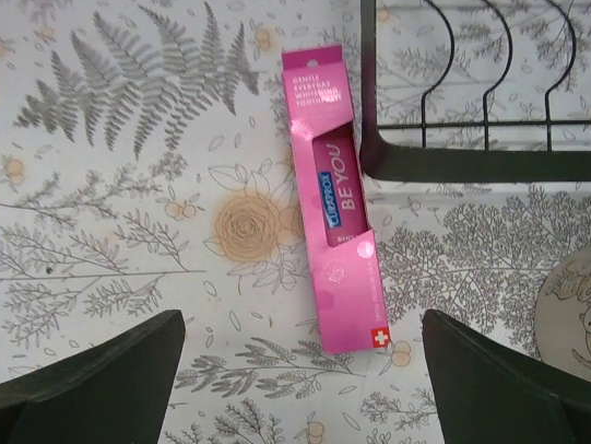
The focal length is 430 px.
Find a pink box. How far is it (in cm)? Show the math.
Location: (342, 252)
Edges: (310, 50), (357, 350)
Size in pixels = √((357 - 310)² + (350 - 50)²) = 304 px
Actual size ≈ 17.1 cm
Depth = focal length × actual size / size in pixels = 430 × 17.1 / 304 = 24.2 cm
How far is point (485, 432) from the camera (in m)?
0.098
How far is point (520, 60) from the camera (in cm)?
26.9
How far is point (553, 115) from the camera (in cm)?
26.6
